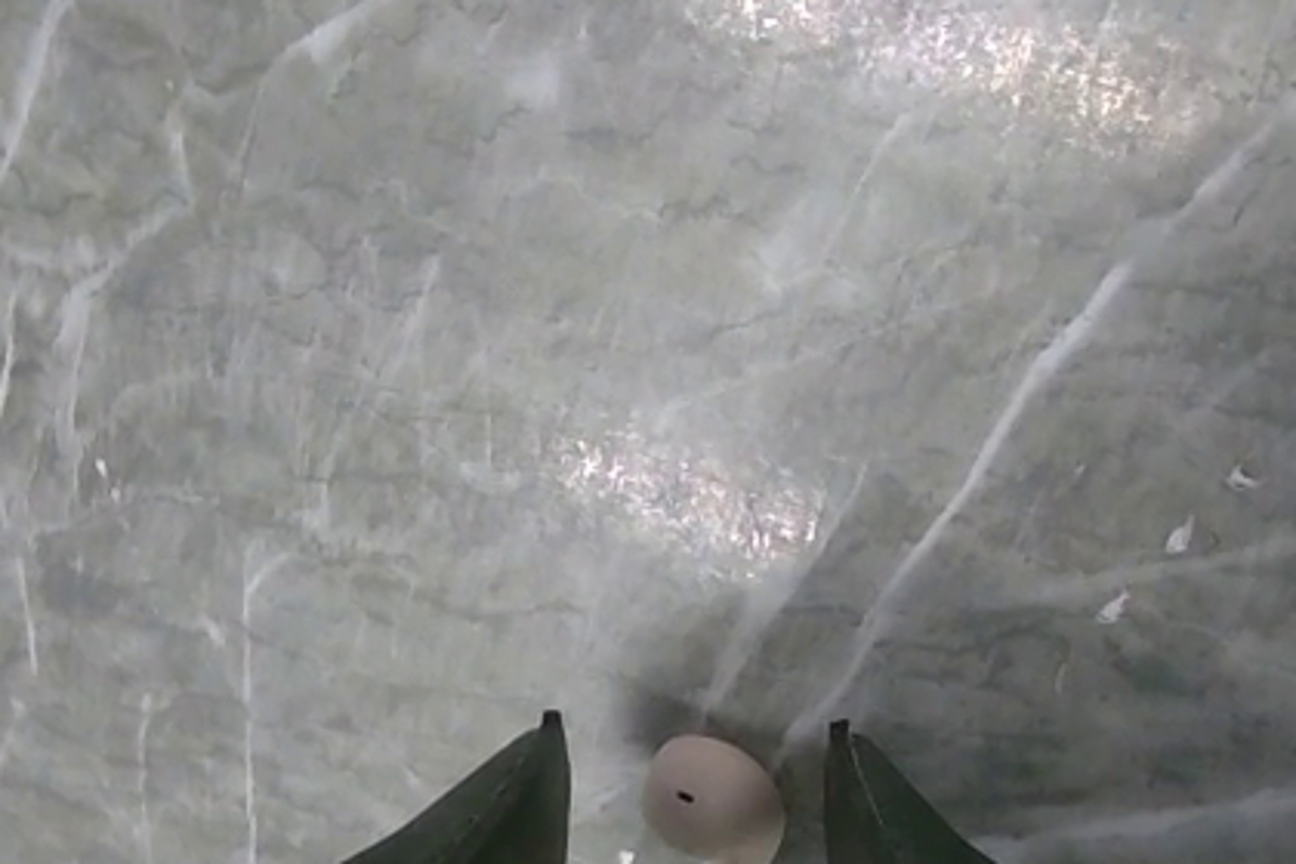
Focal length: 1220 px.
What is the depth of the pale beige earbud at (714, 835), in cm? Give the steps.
Physical size: about 1.5 cm
Opposite edges: (675, 846), (785, 818)
Size in the image = sqrt((785 - 675)^2 + (846 - 818)^2) = 114 px
Distance from the camera = focal length * physical size / size in the image = 1220 * 1.5 / 114 = 16.1 cm
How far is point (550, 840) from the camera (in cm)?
13.3
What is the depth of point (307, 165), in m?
0.158
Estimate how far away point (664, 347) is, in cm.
14.6
